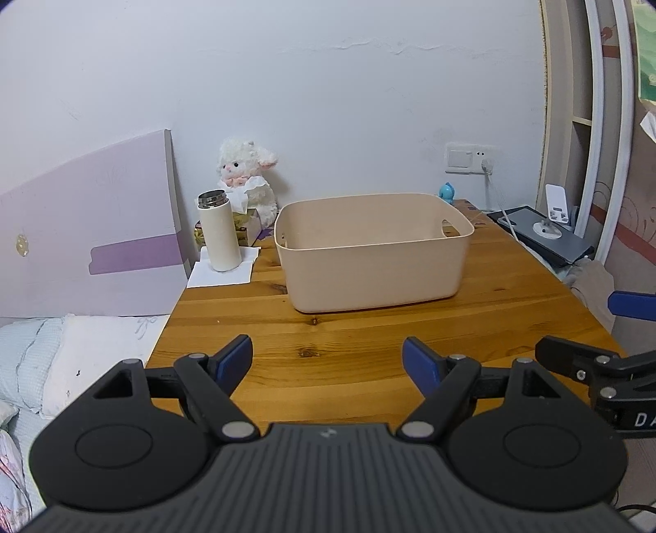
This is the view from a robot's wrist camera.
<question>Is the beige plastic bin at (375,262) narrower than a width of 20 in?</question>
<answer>yes</answer>
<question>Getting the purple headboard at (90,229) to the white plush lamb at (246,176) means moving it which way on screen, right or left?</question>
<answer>right</answer>
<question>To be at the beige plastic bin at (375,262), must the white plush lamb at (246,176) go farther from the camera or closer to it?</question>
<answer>closer</answer>
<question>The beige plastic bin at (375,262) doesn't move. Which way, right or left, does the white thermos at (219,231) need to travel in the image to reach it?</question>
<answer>right</answer>
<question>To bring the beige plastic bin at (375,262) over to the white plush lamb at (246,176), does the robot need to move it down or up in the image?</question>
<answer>up</answer>
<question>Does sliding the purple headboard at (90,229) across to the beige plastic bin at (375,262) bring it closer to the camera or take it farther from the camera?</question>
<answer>closer</answer>
